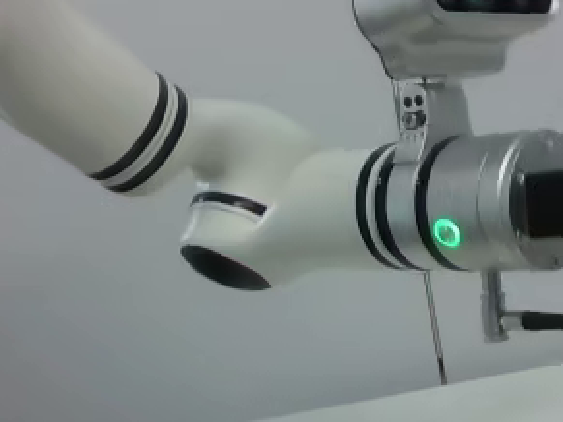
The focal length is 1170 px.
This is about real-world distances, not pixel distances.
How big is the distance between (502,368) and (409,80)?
421mm

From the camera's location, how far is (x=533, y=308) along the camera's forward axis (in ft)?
2.88

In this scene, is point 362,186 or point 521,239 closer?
point 521,239

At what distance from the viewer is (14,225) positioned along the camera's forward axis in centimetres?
87.3

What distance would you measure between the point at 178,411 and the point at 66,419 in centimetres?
8.4

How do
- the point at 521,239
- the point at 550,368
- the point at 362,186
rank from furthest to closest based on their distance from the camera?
the point at 550,368 > the point at 362,186 > the point at 521,239

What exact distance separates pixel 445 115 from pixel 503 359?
40.9 cm

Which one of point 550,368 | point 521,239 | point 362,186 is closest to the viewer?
point 521,239

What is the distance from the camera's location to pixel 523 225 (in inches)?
18.40

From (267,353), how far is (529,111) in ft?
0.87

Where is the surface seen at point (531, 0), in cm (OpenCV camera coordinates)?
(10.6, -8.9, 50.1)

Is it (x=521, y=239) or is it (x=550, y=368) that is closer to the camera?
(x=521, y=239)

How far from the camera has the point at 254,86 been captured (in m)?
0.85

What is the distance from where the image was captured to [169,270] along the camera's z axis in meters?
0.88

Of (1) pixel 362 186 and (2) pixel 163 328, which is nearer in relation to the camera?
(1) pixel 362 186

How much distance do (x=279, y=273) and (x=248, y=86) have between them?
29.7cm

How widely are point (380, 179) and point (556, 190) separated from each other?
0.09 metres

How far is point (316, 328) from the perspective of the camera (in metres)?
0.88

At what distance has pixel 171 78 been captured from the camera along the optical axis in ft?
2.80

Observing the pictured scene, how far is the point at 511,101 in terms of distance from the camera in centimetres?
85.3

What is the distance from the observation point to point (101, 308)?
2.889 feet

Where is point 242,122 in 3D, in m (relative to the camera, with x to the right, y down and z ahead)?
(-0.019, -0.044, 0.590)

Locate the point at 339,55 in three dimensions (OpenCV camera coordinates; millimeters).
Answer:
(42, -112, 849)
